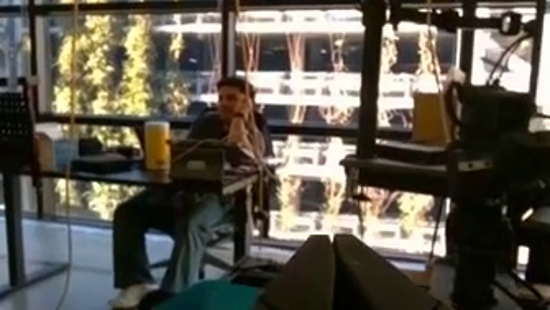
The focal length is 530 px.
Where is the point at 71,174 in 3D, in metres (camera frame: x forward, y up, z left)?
(2.367, -0.089, 0.901)

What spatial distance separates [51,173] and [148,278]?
2.830 ft

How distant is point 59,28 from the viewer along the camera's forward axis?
143.67 inches

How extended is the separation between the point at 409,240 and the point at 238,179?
53.26 inches

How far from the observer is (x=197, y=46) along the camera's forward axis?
338.4cm

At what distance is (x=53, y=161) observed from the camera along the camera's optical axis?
2354mm

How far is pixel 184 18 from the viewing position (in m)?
3.386

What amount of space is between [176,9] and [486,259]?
3.016 m

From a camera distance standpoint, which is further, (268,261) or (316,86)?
(316,86)

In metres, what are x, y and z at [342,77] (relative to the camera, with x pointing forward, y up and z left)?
(3.161, 0.455, -0.400)

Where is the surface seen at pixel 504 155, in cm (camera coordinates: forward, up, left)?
(57.7, 0.0, -25.2)

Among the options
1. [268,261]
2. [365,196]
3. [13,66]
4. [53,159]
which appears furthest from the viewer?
[13,66]

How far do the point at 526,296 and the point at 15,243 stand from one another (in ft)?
9.605

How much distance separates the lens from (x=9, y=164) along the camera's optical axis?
242.0 cm

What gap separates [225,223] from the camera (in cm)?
276.0

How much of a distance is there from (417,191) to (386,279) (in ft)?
3.752

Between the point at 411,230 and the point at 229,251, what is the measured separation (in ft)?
3.544

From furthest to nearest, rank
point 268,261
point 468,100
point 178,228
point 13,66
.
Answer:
point 13,66
point 178,228
point 268,261
point 468,100

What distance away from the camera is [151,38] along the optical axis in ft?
11.378

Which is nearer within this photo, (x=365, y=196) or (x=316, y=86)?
(x=365, y=196)

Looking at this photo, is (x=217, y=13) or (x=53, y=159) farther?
(x=217, y=13)

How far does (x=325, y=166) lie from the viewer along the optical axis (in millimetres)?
3211

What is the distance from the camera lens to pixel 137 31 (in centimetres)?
349.0
